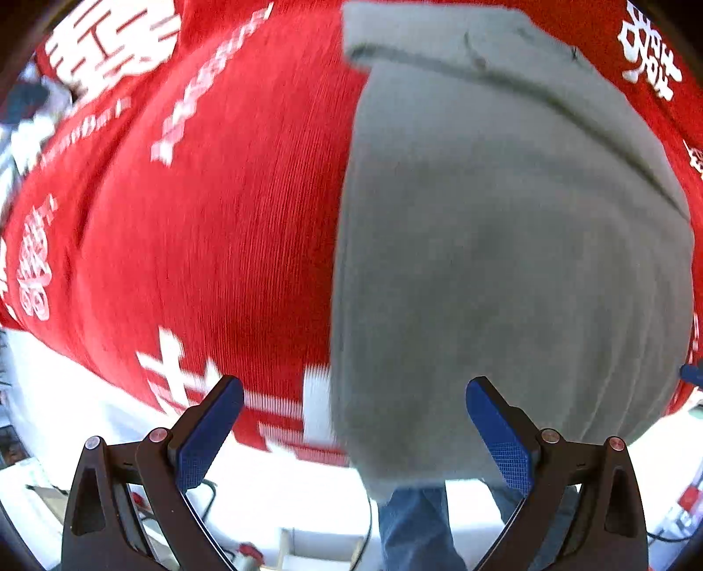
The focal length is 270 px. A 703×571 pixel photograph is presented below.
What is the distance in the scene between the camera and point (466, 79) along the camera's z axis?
0.400 ft

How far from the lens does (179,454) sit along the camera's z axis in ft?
0.183
